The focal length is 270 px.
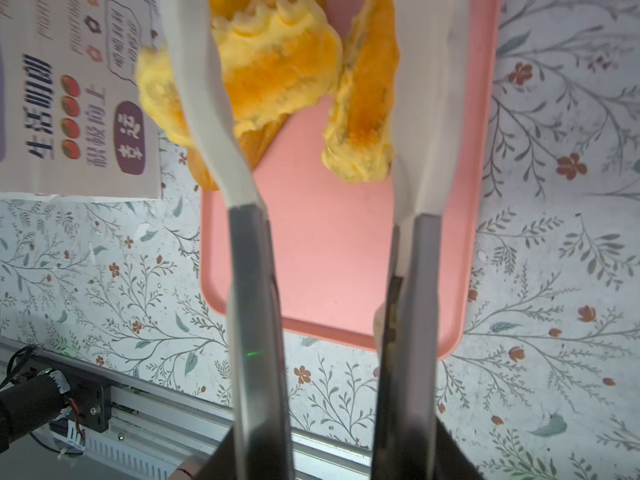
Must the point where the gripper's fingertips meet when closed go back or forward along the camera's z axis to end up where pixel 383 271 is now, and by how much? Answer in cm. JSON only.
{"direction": "forward", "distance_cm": 14.5}

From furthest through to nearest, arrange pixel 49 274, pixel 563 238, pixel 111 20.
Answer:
pixel 49 274 → pixel 111 20 → pixel 563 238

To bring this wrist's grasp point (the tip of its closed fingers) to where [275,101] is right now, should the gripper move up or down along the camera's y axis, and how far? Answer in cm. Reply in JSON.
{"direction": "up", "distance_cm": 14.0}

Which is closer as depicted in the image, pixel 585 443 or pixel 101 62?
pixel 585 443

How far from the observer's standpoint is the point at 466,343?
0.730ft

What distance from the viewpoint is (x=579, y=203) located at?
0.607ft

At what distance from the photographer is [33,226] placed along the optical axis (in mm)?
437

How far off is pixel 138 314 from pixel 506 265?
423 millimetres

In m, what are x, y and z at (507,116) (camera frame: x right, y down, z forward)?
(0.146, -0.090, 0.198)

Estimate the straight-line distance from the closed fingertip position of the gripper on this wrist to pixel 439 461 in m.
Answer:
0.043

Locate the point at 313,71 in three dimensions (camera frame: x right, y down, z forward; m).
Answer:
(-0.004, -0.106, 0.179)

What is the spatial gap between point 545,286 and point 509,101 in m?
0.137

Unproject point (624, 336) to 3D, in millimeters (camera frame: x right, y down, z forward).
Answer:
(222, 66, 182)

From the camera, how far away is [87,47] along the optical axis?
0.260 m

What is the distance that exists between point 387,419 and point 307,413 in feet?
0.862

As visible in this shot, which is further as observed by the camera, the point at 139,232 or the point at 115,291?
the point at 115,291

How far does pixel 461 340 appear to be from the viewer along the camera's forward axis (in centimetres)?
22.4

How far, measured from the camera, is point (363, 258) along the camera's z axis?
0.246 m

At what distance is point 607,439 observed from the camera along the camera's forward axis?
0.191 m

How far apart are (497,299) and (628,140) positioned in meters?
0.137

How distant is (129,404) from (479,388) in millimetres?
435

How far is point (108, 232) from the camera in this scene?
377 mm

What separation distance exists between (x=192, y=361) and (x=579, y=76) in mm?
452

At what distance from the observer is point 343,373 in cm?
26.7

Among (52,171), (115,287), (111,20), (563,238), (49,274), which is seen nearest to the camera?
(563,238)

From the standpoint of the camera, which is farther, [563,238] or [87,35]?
[87,35]

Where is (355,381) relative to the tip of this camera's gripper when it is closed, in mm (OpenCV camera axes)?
(30, 81, 168)
